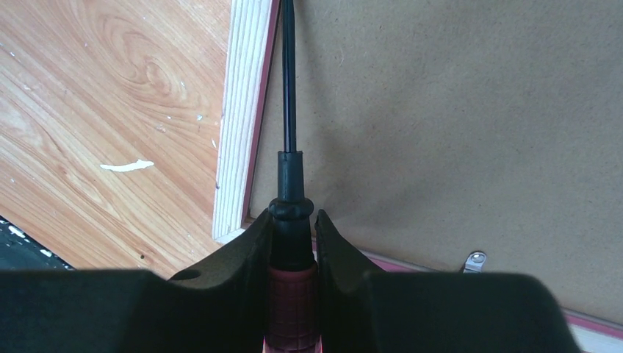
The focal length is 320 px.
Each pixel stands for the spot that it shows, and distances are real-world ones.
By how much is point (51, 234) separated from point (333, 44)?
22.3cm

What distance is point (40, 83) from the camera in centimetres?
15.7

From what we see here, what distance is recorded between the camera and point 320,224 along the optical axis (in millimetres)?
124

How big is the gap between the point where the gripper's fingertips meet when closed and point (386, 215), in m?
0.044

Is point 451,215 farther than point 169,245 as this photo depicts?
No

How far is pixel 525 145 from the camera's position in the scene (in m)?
0.125

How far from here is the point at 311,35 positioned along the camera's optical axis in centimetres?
12.3

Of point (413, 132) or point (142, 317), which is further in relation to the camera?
point (413, 132)

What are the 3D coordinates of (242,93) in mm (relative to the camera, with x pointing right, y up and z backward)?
(-29, 35, -138)

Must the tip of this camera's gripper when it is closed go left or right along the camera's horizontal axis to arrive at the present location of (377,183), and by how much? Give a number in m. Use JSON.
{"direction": "right", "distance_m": 0.038}

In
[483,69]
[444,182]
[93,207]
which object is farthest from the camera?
[93,207]

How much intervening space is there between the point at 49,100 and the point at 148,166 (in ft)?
0.191

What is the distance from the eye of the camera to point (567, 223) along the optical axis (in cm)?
13.7

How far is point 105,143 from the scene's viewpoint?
167 millimetres

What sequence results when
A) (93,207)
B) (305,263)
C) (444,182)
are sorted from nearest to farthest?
(305,263), (444,182), (93,207)

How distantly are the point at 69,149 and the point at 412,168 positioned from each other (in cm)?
18.2

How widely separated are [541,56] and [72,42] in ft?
0.638

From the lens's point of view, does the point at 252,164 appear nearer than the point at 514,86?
No

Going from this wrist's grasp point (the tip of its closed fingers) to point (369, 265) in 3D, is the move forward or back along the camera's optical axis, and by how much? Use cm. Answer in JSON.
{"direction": "back", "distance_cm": 6.8}

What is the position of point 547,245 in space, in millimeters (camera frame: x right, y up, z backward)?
(110, -33, -144)

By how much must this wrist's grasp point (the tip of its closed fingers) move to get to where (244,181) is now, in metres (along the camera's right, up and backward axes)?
(-0.026, 0.016, -0.009)

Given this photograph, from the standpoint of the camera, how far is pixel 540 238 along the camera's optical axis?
143mm

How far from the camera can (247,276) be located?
7.2cm

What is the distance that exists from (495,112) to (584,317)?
0.120 meters

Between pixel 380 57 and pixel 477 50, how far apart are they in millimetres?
34

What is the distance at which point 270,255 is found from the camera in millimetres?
90

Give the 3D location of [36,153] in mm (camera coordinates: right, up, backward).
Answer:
(-156, 12, -179)
